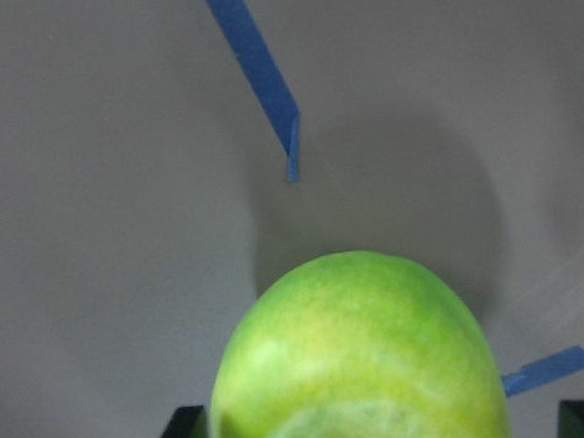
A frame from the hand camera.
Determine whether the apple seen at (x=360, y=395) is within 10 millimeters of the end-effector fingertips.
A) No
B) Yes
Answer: A)
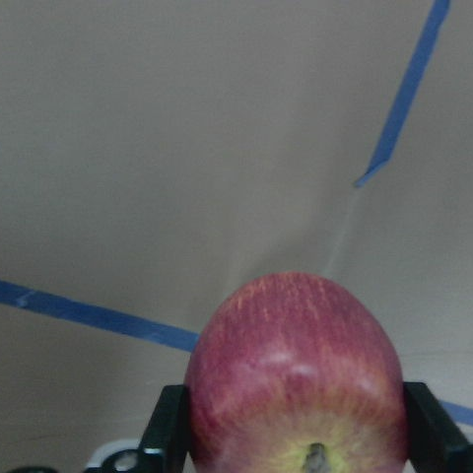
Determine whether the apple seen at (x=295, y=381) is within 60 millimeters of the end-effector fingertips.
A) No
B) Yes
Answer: B)
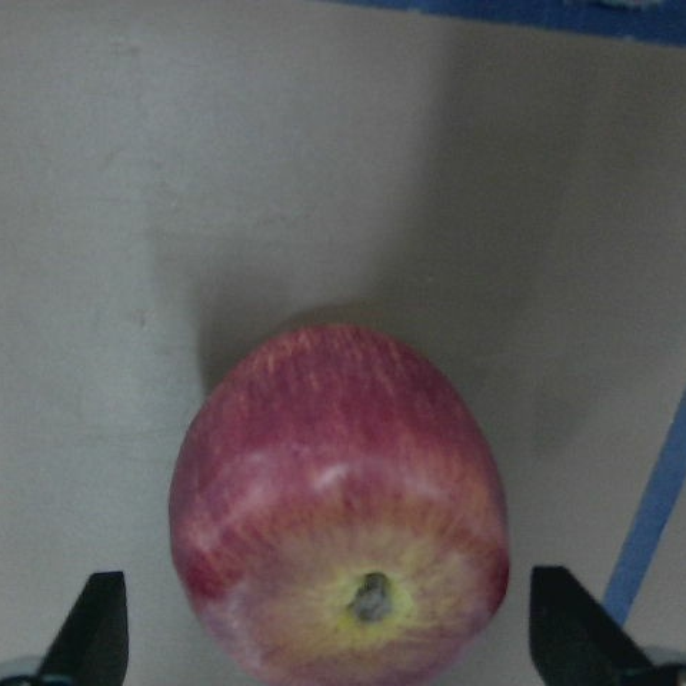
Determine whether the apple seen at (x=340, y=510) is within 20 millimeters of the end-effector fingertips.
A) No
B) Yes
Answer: A)
